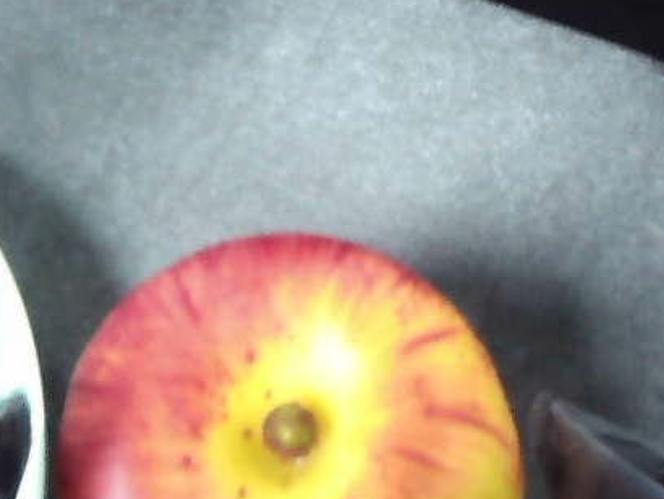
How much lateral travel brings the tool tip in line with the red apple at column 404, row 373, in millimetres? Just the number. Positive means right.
16
